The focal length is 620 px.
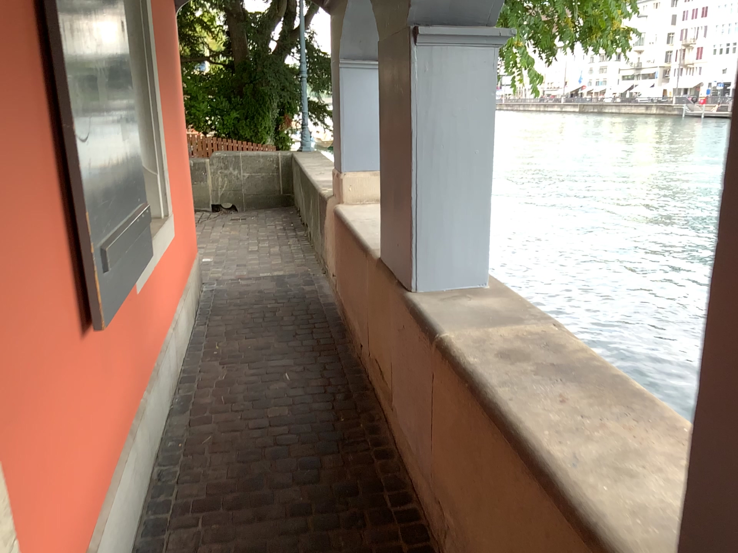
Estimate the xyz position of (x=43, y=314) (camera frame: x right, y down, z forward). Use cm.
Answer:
(-74, 9, 142)

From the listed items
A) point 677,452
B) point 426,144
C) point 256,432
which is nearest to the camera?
point 677,452

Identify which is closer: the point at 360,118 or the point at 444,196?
the point at 444,196

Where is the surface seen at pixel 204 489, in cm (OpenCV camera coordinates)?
(-60, 81, 235)

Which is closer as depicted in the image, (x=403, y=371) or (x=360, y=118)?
(x=403, y=371)

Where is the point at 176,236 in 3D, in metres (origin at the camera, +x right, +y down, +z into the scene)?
(-1.12, -0.24, 3.68)

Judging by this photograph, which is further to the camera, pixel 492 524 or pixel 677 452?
pixel 492 524

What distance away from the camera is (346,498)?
2.30 metres

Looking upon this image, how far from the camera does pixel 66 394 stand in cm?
154

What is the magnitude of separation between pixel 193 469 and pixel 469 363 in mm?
1359

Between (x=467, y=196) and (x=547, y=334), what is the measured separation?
24.1 inches

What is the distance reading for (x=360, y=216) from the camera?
3.55m

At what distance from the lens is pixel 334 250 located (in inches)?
166

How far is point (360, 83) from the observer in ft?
13.4

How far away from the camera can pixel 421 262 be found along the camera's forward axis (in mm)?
2264

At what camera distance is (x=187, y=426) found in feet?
9.33

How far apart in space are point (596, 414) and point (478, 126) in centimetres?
115

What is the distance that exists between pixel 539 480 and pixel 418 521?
1062 millimetres

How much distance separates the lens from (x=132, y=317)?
2357 mm

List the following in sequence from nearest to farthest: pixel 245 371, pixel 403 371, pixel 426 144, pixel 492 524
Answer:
pixel 492 524 < pixel 426 144 < pixel 403 371 < pixel 245 371

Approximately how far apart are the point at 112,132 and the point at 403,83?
39.1 inches

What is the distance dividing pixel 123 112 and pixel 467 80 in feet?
4.00

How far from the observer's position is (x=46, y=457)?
1367 mm
